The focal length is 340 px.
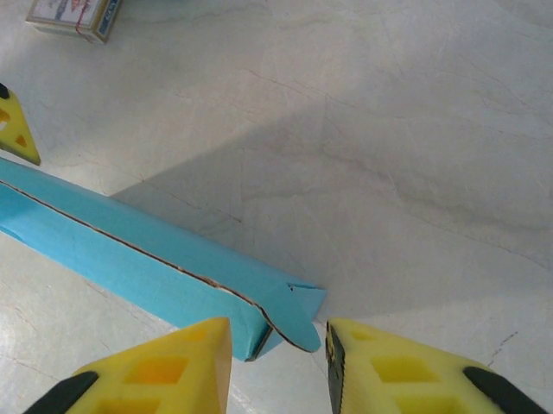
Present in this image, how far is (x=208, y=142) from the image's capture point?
0.28 meters

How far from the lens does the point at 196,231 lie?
26.8 centimetres

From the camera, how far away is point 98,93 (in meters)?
0.32

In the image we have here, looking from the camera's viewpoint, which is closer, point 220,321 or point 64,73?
point 220,321

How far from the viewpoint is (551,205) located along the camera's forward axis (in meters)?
0.21

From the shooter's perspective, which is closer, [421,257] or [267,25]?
[421,257]

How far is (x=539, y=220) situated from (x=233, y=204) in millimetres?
204

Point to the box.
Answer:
(148, 259)

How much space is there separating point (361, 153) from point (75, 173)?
0.25 metres

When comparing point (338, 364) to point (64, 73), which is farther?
point (64, 73)

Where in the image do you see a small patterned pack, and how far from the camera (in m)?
(74, 17), 0.317 m

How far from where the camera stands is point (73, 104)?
32.4 cm

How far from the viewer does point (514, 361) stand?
201 millimetres

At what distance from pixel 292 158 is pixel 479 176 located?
0.421 ft

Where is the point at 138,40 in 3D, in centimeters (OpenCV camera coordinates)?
(-12.6, -15.8, 31.7)

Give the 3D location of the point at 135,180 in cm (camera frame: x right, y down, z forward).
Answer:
(-11.8, -2.4, 29.1)

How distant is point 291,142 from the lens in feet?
0.85

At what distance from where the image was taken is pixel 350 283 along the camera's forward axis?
0.23m

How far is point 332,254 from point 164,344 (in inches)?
6.93
